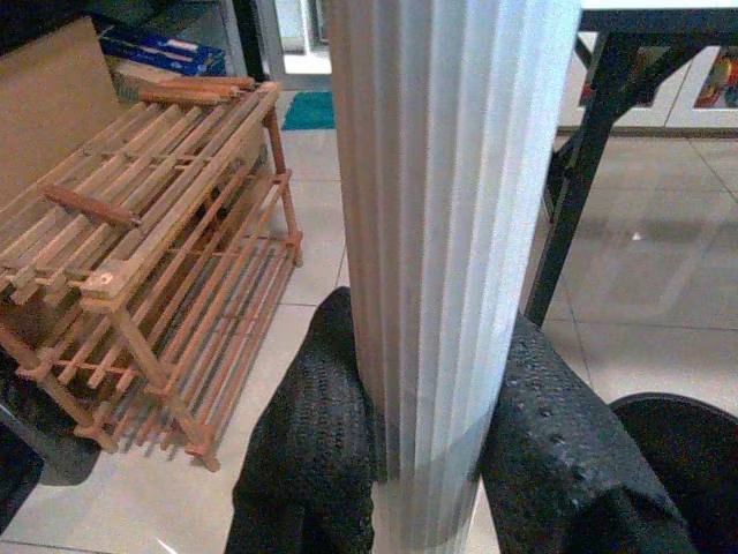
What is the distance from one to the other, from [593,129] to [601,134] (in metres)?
0.011

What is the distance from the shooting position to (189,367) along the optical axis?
94.4cm

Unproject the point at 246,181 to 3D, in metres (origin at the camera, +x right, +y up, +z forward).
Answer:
(-0.279, 0.208, 1.031)

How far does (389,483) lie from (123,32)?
1268 millimetres

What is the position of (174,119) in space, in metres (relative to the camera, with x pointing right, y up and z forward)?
(-0.359, 0.284, 0.845)

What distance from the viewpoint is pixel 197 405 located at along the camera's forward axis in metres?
0.896

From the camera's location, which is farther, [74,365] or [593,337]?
[593,337]

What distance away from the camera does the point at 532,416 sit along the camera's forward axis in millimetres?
60

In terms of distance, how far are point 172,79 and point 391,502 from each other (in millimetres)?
1004

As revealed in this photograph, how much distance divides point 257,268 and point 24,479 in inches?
22.84

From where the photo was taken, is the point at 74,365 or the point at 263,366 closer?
the point at 74,365

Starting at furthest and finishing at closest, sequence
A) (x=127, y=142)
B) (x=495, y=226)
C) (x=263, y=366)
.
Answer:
(x=263, y=366) → (x=127, y=142) → (x=495, y=226)

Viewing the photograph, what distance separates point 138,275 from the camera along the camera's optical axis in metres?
0.548

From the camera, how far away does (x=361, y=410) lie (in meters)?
0.064

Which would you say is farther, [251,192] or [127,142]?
[251,192]

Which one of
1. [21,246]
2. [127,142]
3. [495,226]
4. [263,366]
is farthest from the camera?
[263,366]

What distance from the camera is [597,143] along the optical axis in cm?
48.9

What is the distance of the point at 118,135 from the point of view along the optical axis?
0.781 meters

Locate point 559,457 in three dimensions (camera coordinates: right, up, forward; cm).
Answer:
(2.2, -2.1, 5.5)

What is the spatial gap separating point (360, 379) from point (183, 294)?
76.2 cm

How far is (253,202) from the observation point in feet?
3.311

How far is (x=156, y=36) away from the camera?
3.511 feet

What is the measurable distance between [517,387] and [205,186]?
2.233 ft
